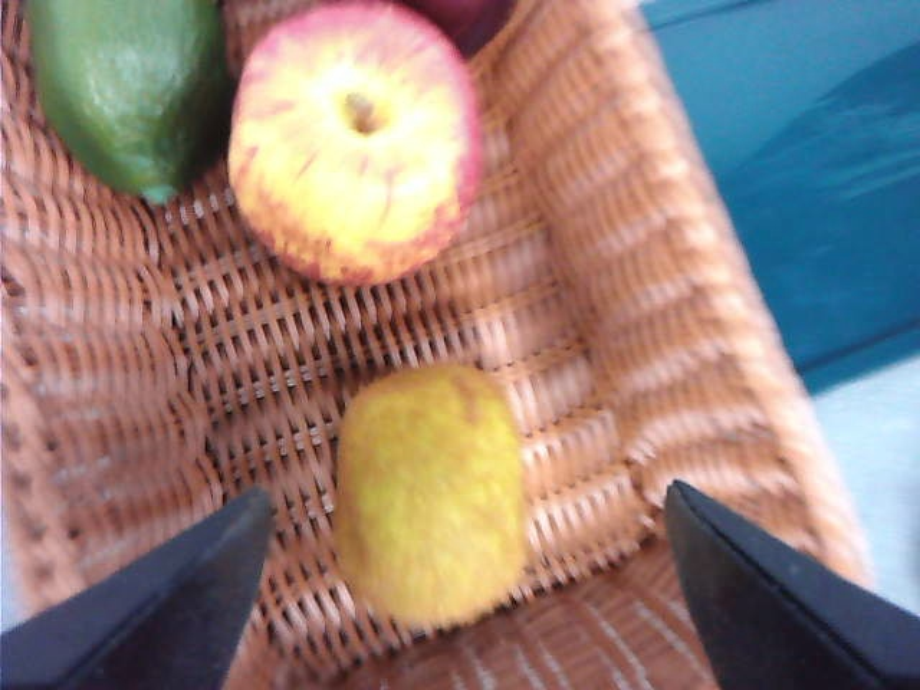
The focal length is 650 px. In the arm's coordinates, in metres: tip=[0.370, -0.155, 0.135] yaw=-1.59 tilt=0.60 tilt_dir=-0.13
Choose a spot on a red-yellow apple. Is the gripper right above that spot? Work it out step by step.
Red-yellow apple: at (357, 135)
Going straight down, the gripper lands at: (463, 503)
Gap right in the picture ≈ -0.027 m
Gap up in the picture ≈ 0.090 m
Picture right, in the arm's axes = (cos(yaw), sin(yaw)) = (cos(-1.59), sin(-1.59)) = (-0.019, -1.000)
Picture up, in the arm's axes = (-sin(yaw), cos(yaw)) = (1.000, -0.019)
Move = gap right * picture right + gap up * picture up = -0.027 * (-0.019, -1.000) + 0.090 * (1.000, -0.019) = (0.091, 0.025) m
Goal = tip + move = (0.370, -0.155) + (0.091, 0.025) = (0.461, -0.130) m
Length of the move = sqrt(0.091^2 + 0.025^2) = 0.094 m
Lined up (within 0.02 m)? 0.094 >= 0.02, so no
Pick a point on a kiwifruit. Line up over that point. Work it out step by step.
Kiwifruit: at (429, 488)
Going straight down, the gripper lands at: (463, 503)
Gap right in the picture ≈ -0.008 m
Gap up in the picture ≈ 0.004 m
Picture right, in the arm's axes = (cos(yaw), sin(yaw)) = (cos(-1.59), sin(-1.59)) = (-0.019, -1.000)
Picture up, in the arm's axes = (-sin(yaw), cos(yaw)) = (1.000, -0.019)
Move = gap right * picture right + gap up * picture up = -0.008 * (-0.019, -1.000) + 0.004 * (1.000, -0.019) = (0.004, 0.008) m
Goal = tip + move = (0.370, -0.155) + (0.004, 0.008) = (0.374, -0.147) m
Length of the move = sqrt(0.004^2 + 0.008^2) = 0.009 m
Lined up before moving (within 0.02 m)? 0.009 < 0.02, so yes
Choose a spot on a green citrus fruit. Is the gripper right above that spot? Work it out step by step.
Green citrus fruit: at (124, 88)
Going straight down, the gripper lands at: (463, 503)
Gap right in the picture ≈ -0.092 m
Gap up in the picture ≈ 0.111 m
Picture right, in the arm's axes = (cos(yaw), sin(yaw)) = (cos(-1.59), sin(-1.59)) = (-0.019, -1.000)
Picture up, in the arm's axes = (-sin(yaw), cos(yaw)) = (1.000, -0.019)
Move = gap right * picture right + gap up * picture up = -0.092 * (-0.019, -1.000) + 0.111 * (1.000, -0.019) = (0.113, 0.090) m
Goal = tip + move = (0.370, -0.155) + (0.113, 0.090) = (0.483, -0.065) m
Length of the move = sqrt(0.113^2 + 0.090^2) = 0.144 m
Lined up (within 0.02 m)? 0.144 >= 0.02, so no
